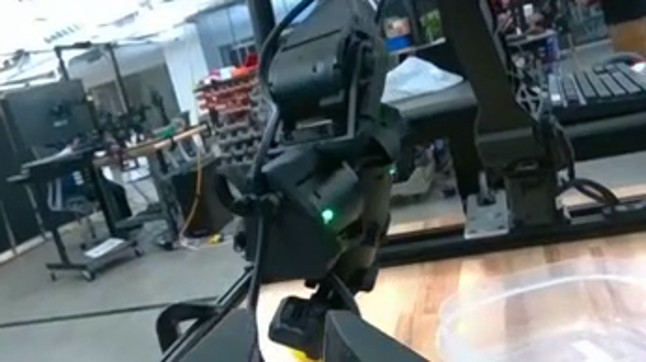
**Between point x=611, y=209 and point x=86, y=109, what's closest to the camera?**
point x=611, y=209

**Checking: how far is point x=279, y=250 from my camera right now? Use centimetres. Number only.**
39.5

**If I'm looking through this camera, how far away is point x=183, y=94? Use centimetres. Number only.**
521.5

